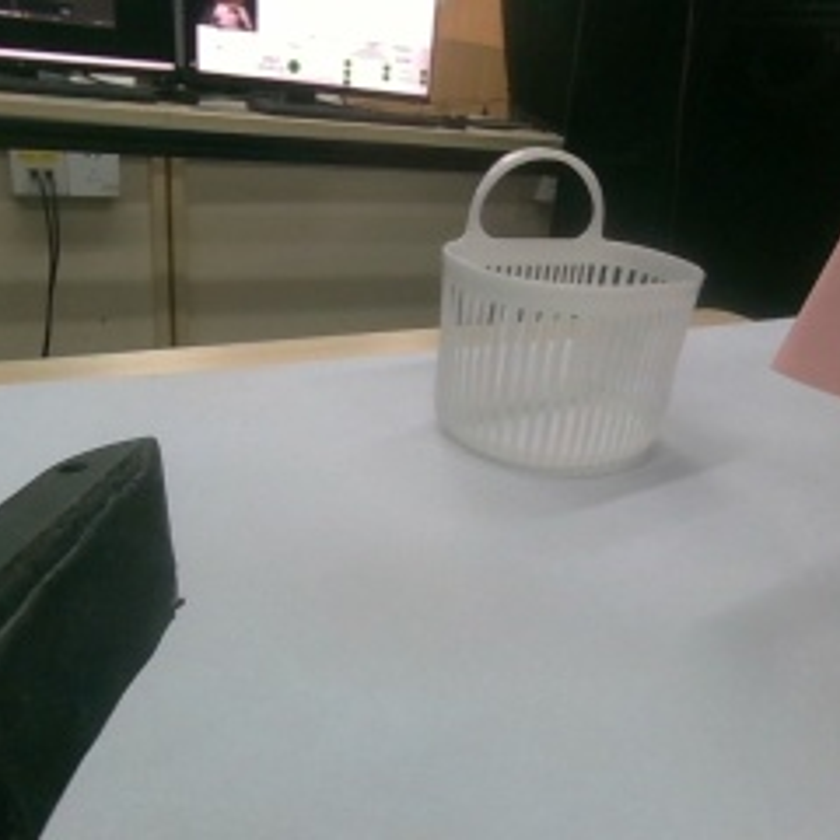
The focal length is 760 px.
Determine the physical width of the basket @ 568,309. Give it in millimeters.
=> 119 millimeters
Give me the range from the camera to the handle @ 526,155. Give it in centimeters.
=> 37.7 centimeters
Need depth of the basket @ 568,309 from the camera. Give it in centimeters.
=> 32.7 centimeters
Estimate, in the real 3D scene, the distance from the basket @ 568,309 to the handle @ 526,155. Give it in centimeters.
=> 9.8 centimeters
